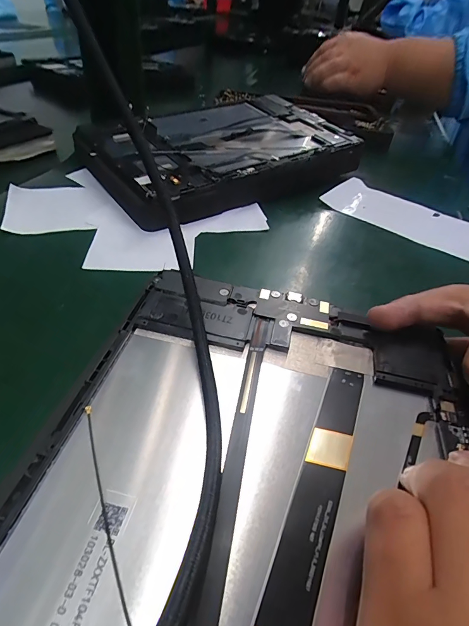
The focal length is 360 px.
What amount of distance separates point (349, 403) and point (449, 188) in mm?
584

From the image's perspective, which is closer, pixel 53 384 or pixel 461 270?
pixel 53 384

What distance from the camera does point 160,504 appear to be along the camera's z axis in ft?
0.37

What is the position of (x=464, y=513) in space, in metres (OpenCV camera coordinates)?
(0.049, 0.043, 0.077)

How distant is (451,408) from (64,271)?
22.2 cm

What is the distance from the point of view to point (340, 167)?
1.190ft

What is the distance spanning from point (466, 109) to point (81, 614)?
59.8 centimetres

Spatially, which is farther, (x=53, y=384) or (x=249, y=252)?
(x=249, y=252)

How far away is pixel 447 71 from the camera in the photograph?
515 mm

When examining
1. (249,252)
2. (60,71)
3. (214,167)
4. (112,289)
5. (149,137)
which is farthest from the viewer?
(60,71)

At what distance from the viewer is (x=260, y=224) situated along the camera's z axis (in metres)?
0.29

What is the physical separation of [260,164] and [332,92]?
1.000 ft

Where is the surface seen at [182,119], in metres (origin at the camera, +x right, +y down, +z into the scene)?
(-0.053, -0.197, 0.366)

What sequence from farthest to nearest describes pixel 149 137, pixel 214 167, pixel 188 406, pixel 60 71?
1. pixel 60 71
2. pixel 149 137
3. pixel 214 167
4. pixel 188 406

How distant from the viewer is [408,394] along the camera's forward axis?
15.2cm

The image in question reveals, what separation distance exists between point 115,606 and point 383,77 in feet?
2.01

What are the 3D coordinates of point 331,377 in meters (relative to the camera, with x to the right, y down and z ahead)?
(0.042, 0.028, 0.155)

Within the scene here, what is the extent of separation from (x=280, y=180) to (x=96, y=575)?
0.30 metres

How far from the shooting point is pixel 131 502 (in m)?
0.11

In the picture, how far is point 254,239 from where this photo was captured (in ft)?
0.91

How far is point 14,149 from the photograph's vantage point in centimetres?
35.9

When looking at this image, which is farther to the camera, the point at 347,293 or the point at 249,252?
the point at 249,252

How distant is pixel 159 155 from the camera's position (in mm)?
306
